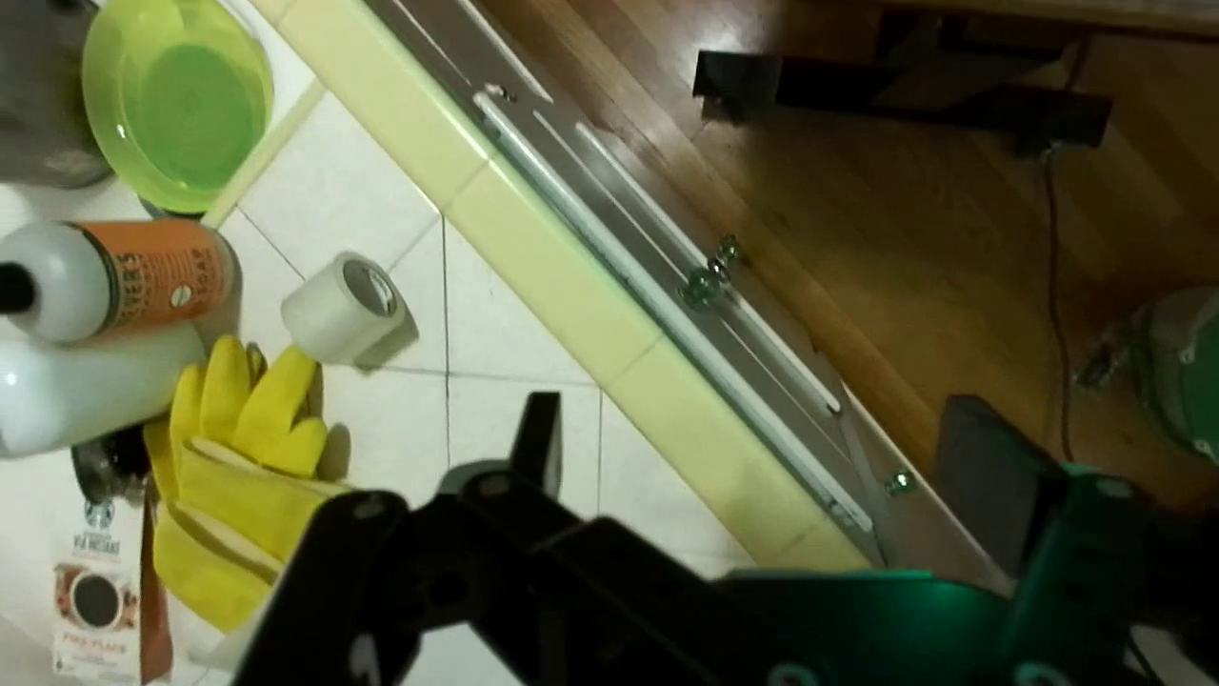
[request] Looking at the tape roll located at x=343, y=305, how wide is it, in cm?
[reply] Approximately 7.3cm.
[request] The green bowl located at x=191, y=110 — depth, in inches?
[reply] Looks like 24.2in.
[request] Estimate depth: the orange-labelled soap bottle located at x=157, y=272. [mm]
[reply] 427mm or so.
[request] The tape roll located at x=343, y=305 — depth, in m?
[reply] Somewhere near 0.427m.
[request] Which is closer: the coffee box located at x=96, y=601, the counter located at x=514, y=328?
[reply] I'd say the counter.
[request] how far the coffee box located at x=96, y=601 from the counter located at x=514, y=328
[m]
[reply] Close to 0.413m.
